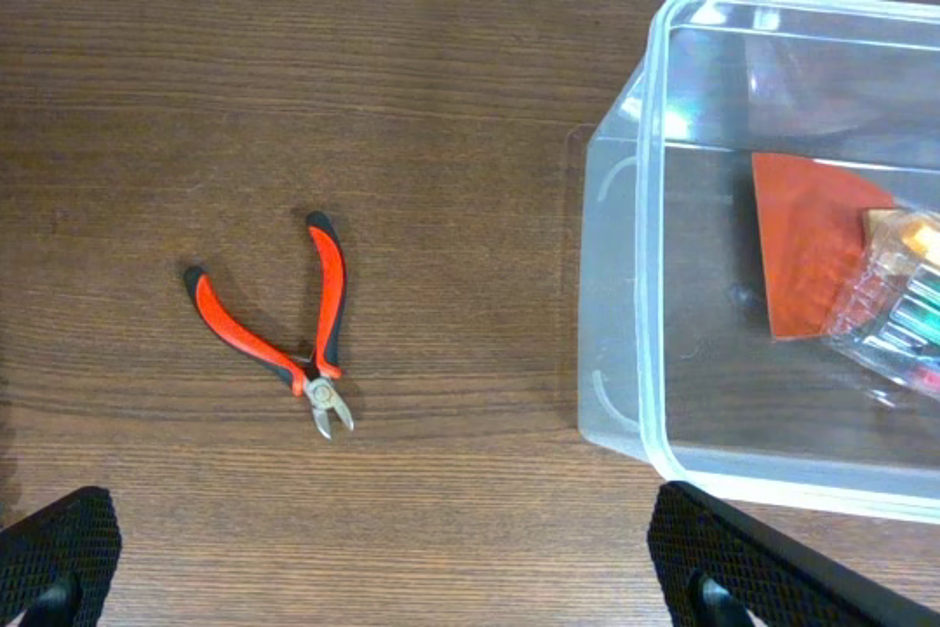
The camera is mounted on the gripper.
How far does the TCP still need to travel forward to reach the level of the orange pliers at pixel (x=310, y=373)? Approximately 16.4 cm
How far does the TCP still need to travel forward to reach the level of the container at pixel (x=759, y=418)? Approximately 16.1 cm
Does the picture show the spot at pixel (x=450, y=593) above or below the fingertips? Below
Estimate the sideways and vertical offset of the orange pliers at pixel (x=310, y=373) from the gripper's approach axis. 3.8 cm left, 7.4 cm down
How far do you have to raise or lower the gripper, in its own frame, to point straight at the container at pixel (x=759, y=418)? 9.9 cm down
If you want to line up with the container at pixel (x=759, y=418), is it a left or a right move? Right
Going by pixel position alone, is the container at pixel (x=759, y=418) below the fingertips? No
